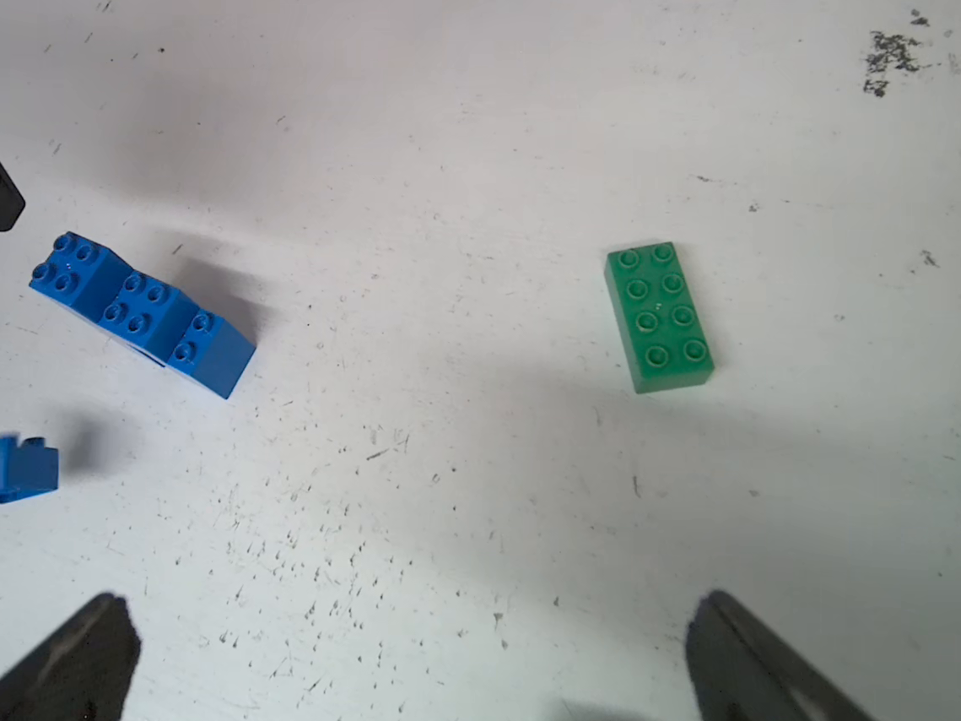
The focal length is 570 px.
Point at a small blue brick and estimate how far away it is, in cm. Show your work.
Location: (209, 355)
Endpoints: (183, 334), (243, 370)
Size in the image = √((243 − 183)² + (370 − 334)²) = 70 px
Real size ≈ 3.8 cm
Distance from the camera = focal length × real size / size in the image = 570 × 3.8 / 70 = 30.9 cm
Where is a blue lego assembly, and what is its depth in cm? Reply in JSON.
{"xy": [13, 470], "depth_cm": 26.4}
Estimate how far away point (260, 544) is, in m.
0.277
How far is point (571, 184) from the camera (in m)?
0.330
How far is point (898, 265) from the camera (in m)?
0.273
